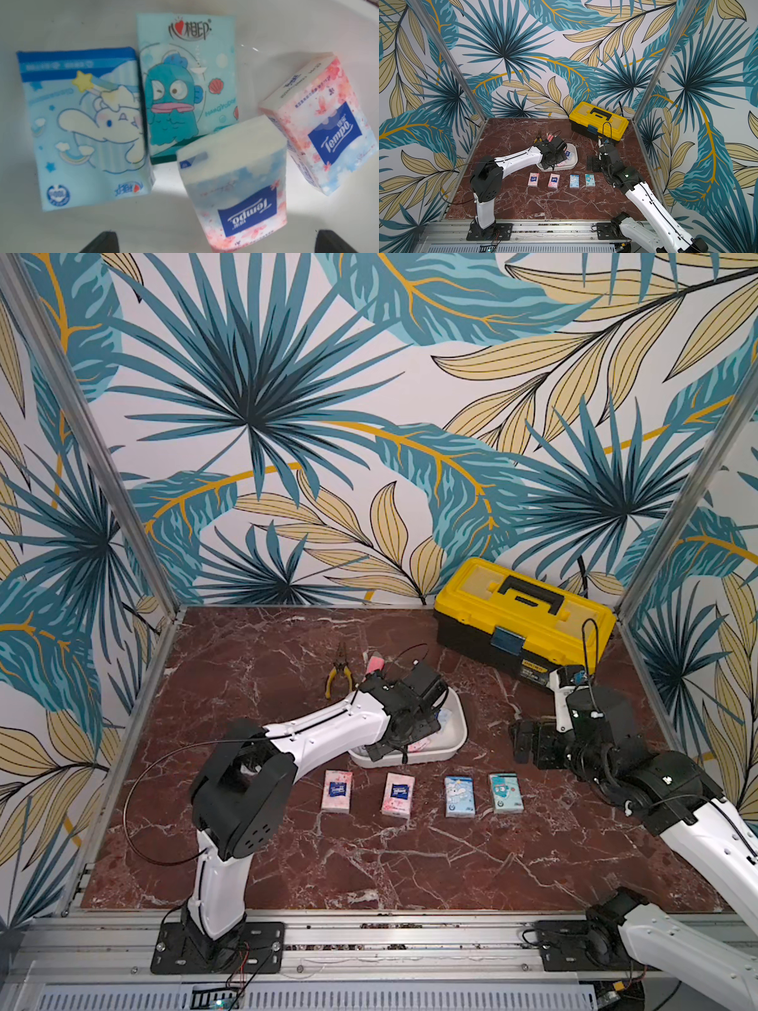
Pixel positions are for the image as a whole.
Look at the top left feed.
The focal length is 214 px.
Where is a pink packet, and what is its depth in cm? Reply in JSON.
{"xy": [235, 187], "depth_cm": 10.1}
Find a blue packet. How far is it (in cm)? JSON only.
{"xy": [83, 127], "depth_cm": 10.1}
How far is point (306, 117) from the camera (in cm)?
13.2
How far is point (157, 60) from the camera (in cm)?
10.5
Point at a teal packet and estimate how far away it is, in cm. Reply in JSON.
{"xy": [185, 80], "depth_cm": 11.0}
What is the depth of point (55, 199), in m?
0.103
